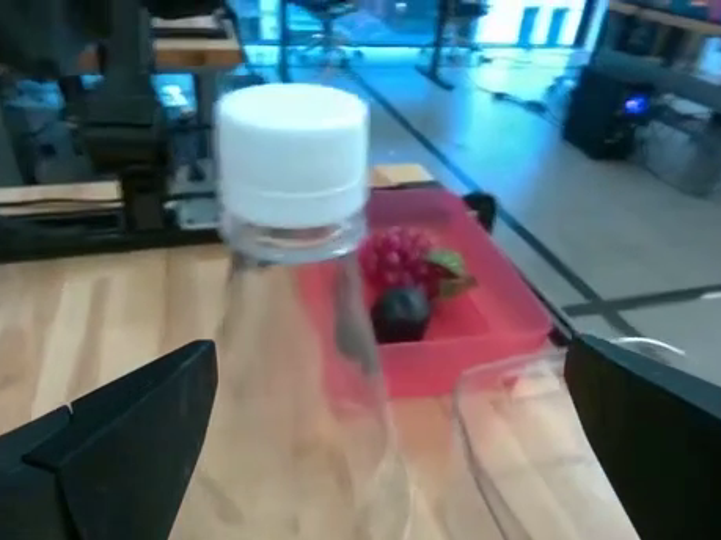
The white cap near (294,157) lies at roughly 91 millimeters from the camera.
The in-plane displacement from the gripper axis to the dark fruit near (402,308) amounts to 29 millimeters to the right and 123 millimeters down.
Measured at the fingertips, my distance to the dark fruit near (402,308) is 332 millimeters.
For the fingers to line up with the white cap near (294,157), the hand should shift 21 millimeters to the left.
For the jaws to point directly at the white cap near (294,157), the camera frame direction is up.
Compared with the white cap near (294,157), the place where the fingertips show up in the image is lower.
